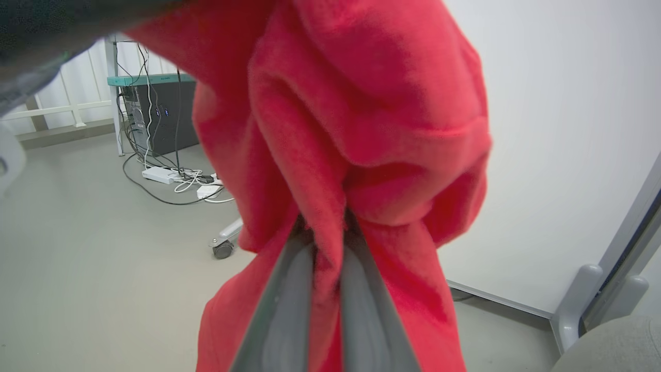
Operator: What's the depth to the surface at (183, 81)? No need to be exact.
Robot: Maybe 1.64 meters.
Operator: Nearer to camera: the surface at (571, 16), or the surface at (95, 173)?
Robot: The nearer one is the surface at (571, 16).
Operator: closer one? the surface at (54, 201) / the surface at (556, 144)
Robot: The closer one is the surface at (556, 144).
